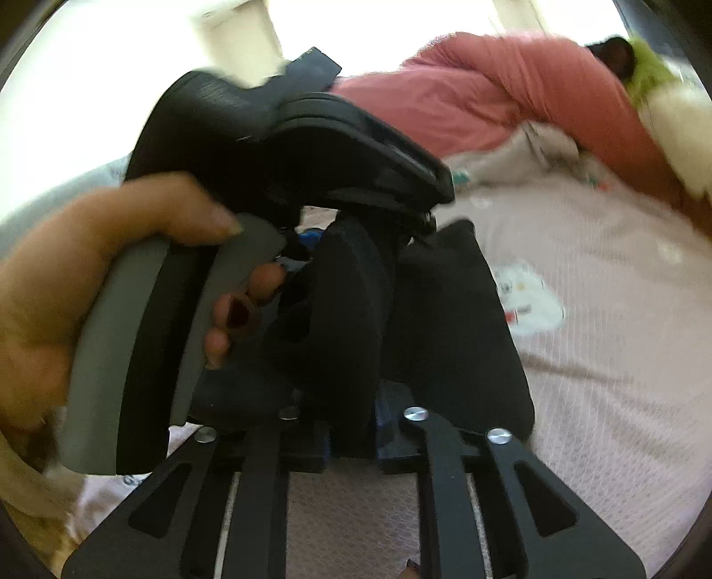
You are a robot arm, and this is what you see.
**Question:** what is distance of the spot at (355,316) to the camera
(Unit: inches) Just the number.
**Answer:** 2.6

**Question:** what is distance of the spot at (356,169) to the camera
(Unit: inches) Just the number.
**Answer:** 3.1

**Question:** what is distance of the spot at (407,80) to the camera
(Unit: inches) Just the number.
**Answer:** 14.8

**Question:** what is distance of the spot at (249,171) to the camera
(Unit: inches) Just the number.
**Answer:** 2.8

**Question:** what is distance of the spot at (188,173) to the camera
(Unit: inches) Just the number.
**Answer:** 2.5

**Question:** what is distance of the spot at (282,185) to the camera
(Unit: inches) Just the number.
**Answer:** 3.1

